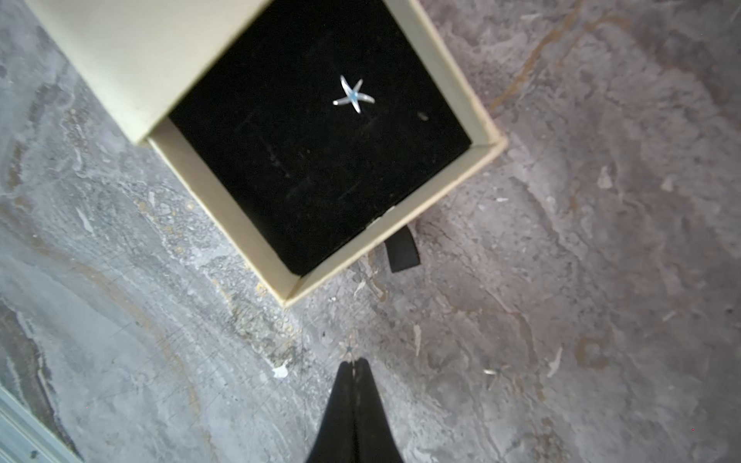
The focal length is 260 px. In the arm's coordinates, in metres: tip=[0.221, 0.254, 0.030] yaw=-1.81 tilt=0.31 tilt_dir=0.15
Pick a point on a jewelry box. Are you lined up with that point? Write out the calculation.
Jewelry box: pixel (120, 59)
Going straight down, the gripper lands at: (362, 343)
Error right in the picture ≈ -0.059 m
Error up in the picture ≈ 0.094 m
Picture right, in the arm's axes = (cos(yaw), sin(yaw)) = (cos(-1.81), sin(-1.81)) = (-0.237, -0.972)
Picture up, in the arm's axes = (-sin(yaw), cos(yaw)) = (0.972, -0.237)
Move = error right × picture right + error up × picture up = -0.059 × (-0.237, -0.972) + 0.094 × (0.972, -0.237) = (0.105, 0.035) m
Target = tip + move = (0.221, 0.254) + (0.105, 0.035) = (0.326, 0.289) m
Length of the move = √(0.105² + 0.035²) = 0.111 m
Lined up (within 0.02 m)? 0.111 ≥ 0.02, so no
